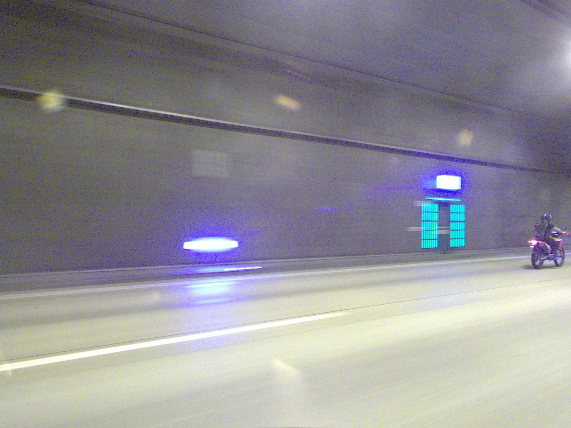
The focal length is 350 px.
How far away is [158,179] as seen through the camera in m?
9.18

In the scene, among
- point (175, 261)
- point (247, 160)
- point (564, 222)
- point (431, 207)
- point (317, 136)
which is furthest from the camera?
point (564, 222)

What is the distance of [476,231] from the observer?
52.4 feet

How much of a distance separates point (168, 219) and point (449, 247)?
11.8 metres

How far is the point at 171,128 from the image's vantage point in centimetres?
931

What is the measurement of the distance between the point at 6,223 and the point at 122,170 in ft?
8.34

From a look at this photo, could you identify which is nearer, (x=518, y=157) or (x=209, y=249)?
(x=209, y=249)

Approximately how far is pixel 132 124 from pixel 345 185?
6.91m

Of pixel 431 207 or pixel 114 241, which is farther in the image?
pixel 431 207

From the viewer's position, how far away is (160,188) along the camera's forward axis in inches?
361

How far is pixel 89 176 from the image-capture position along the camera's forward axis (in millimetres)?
8379

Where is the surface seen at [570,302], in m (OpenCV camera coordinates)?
(5.09, 1.53, 6.14)

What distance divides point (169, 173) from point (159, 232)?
1506 millimetres

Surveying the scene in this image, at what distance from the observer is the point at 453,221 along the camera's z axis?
15.2 meters

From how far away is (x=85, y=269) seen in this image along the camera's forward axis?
8.26 meters

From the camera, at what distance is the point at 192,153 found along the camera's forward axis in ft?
31.6

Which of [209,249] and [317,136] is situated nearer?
[209,249]

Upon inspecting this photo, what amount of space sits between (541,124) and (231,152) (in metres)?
18.2

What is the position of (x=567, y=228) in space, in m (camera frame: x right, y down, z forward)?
(16.52, 0.84, 20.17)

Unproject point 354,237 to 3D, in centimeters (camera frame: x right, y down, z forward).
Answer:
(244, 81, 1240)

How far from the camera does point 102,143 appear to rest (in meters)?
8.52

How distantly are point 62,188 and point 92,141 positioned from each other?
1246 millimetres

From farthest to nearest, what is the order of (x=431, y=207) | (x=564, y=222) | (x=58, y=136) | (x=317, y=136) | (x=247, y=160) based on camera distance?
(x=564, y=222) → (x=431, y=207) → (x=317, y=136) → (x=247, y=160) → (x=58, y=136)
